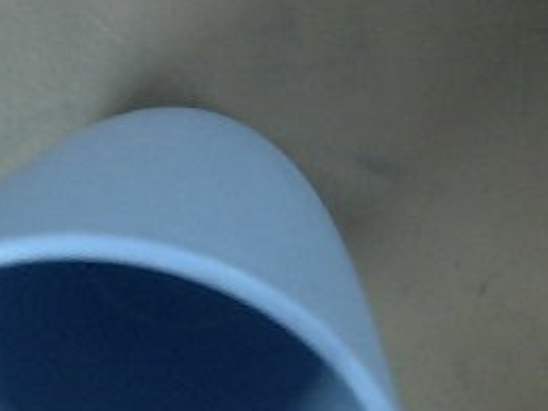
Query: Could you estimate how far the spot at pixel (x=174, y=320) is from the camera? Answer in millimeters. Digits only.
Result: 218
Query: Let me know the depth of the spot at pixel (x=176, y=295). Answer in millimeters. Digits only.
Result: 217
Query: Given 90 millimetres, is the spot at pixel (x=180, y=22) nearer the camera than that? Yes or no?
Result: No
Query: what is distance between the spot at pixel (x=527, y=371) and the spot at pixel (x=176, y=295)
Answer in millimeters. Digits only.
Result: 82
Query: At what distance from the camera does the spot at pixel (x=32, y=58) appear? Answer in millimeters. Digits only.
Result: 203
Query: So how far is the spot at pixel (x=189, y=401) from the spot at pixel (x=180, y=22)? Answer in millimeters. Digits only.
Result: 77
